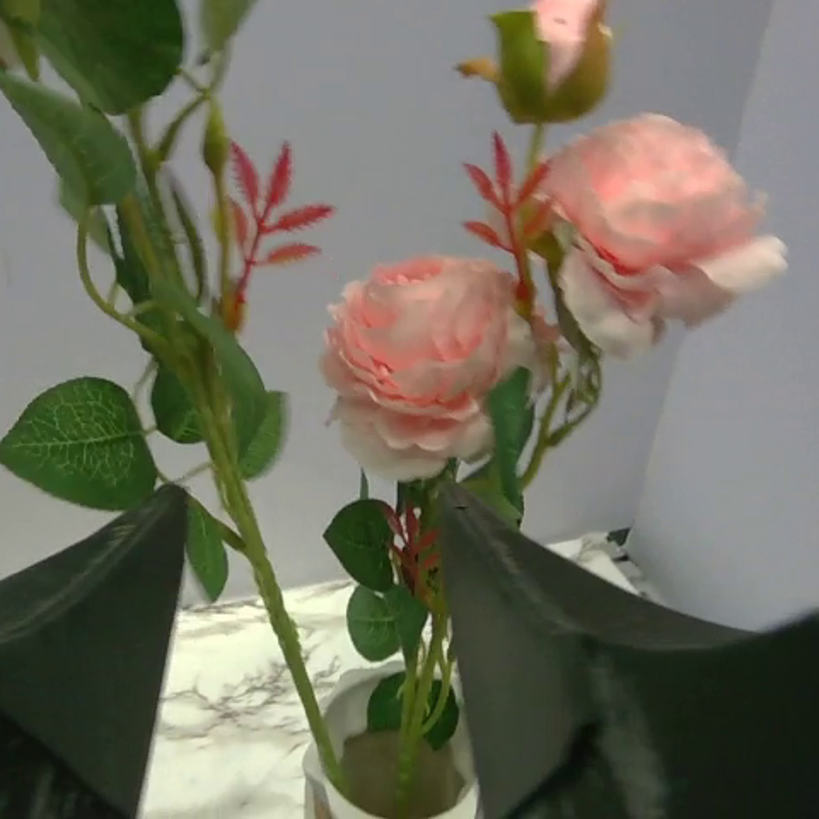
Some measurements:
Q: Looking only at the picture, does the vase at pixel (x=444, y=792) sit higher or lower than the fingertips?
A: Lower.
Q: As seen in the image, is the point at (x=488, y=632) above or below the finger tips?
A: Below.
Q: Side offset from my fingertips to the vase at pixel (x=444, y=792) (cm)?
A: Right 4.4 cm.
